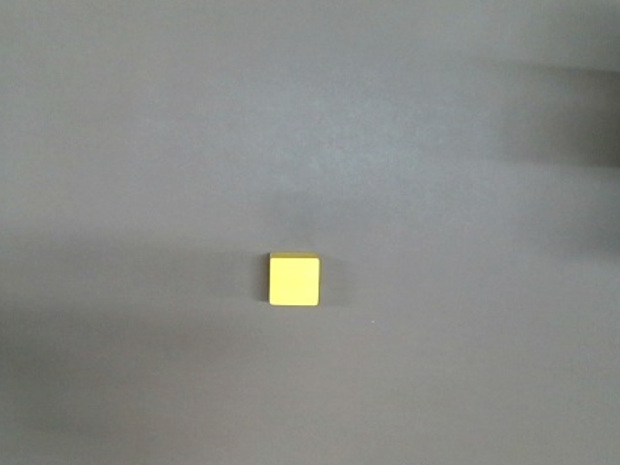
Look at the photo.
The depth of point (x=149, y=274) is 59.1 cm.
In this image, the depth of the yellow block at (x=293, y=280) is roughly 56.6 cm.
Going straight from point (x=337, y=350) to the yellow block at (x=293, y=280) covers 11.0 cm.
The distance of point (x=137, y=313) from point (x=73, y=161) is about 17.5 cm.
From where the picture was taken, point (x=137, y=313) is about 59.3 cm away.
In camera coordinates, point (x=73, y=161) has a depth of 57.2 cm.
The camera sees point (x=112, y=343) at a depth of 59.3 cm.
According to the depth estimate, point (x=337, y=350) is 61.9 cm from the camera.
